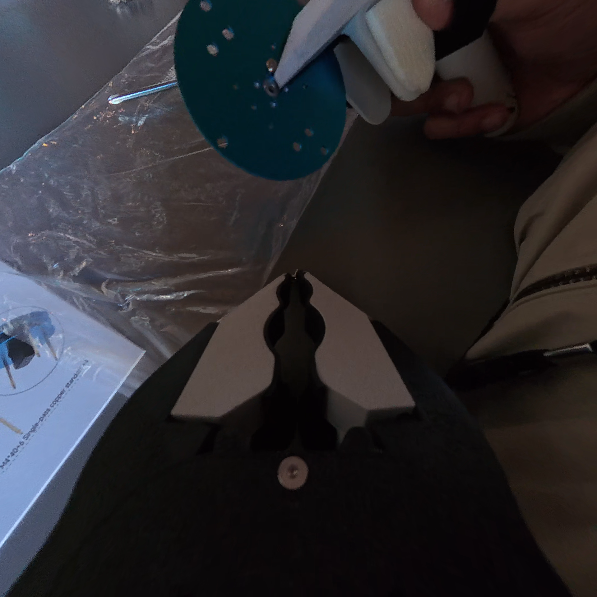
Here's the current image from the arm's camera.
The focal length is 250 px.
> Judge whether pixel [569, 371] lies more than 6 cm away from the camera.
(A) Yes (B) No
(A)
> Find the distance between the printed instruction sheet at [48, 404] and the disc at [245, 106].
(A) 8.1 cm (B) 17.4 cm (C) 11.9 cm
(B)
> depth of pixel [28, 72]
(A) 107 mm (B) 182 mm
(B)
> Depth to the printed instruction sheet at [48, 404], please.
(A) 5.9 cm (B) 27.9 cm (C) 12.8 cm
(C)
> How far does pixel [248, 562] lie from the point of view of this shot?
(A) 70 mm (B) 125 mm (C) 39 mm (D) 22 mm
(C)
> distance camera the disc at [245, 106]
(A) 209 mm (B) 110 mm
(B)
